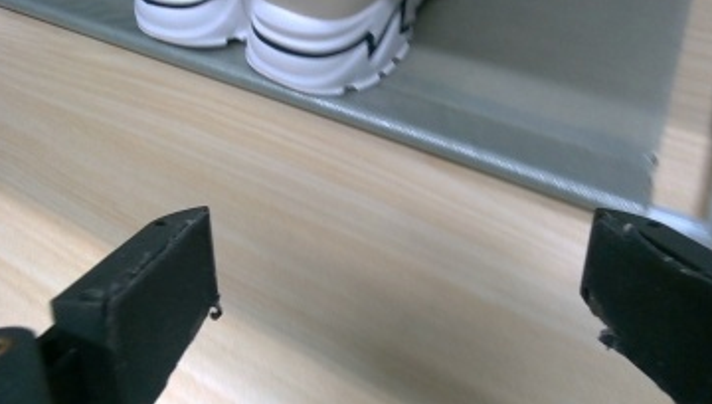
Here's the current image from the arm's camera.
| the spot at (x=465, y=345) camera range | 170mm |
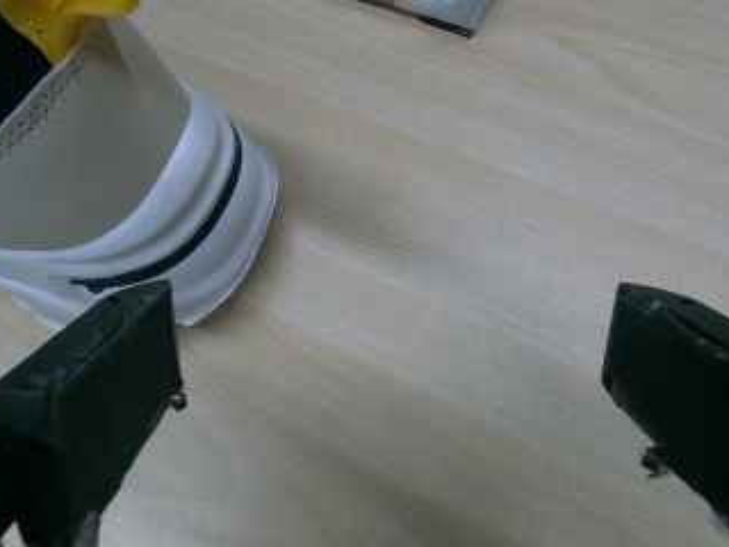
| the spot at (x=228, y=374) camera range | 145mm |
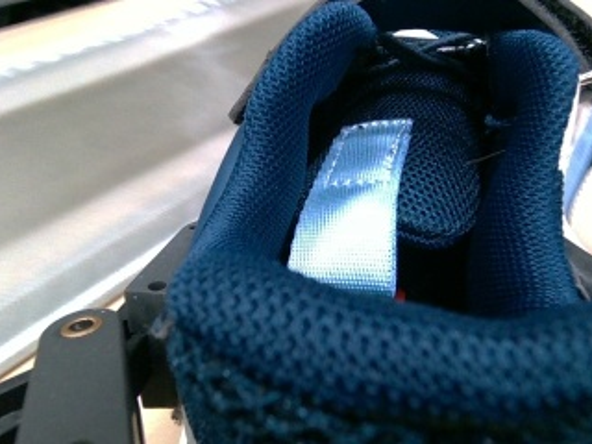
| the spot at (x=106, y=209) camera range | 228mm |
